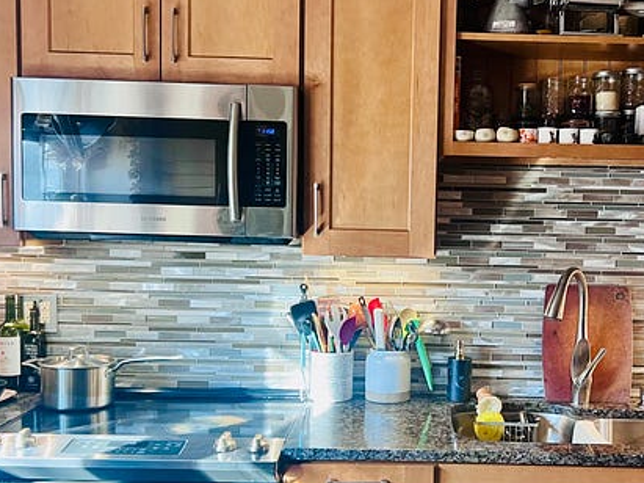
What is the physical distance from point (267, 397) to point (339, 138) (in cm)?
83

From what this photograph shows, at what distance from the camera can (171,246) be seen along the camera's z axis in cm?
249

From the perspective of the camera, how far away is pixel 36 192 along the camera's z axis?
2.16 m

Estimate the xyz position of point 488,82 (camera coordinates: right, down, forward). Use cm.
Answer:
(50, -48, 238)

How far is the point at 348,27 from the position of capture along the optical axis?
7.01 feet

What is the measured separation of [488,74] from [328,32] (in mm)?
544

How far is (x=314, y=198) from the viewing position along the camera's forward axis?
7.05 feet

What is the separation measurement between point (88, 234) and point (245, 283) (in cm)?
51

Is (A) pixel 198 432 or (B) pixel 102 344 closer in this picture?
(A) pixel 198 432

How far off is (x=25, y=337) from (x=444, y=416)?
1276 millimetres

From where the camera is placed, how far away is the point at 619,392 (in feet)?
7.66

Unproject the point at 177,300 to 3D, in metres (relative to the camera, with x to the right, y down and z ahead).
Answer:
(-0.44, 0.18, 2.51)

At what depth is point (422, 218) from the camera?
213cm

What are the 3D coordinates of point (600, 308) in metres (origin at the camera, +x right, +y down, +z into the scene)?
(0.86, 0.20, 2.37)

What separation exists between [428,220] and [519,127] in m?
0.42

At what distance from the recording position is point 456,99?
84.5 inches

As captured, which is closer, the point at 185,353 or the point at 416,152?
the point at 416,152

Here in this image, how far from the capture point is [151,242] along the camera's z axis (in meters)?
2.29

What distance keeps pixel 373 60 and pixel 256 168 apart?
0.42 meters

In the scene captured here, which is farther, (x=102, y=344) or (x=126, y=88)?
(x=102, y=344)

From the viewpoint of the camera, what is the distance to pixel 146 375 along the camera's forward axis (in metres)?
2.52
